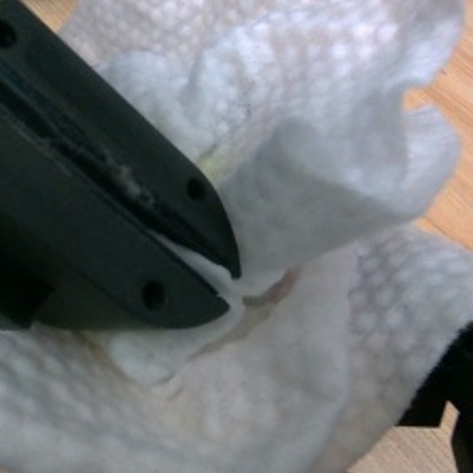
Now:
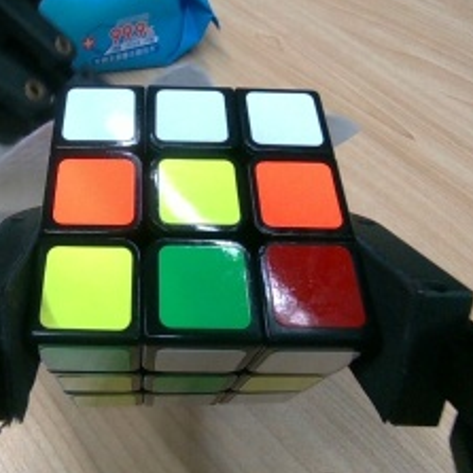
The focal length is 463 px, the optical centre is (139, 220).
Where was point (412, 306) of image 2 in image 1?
on the gripper
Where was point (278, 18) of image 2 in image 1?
out of view
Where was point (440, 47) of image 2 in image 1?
out of view
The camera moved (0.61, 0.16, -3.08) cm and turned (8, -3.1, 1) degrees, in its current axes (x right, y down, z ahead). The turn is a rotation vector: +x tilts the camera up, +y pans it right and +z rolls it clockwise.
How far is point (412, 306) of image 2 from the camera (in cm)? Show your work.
In image 1: it moves with the camera, so can't triangulate
Estimated depth: about 6.4 cm
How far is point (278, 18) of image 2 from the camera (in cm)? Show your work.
In image 1: out of view, so can't triangulate
Estimated depth: about 30.3 cm
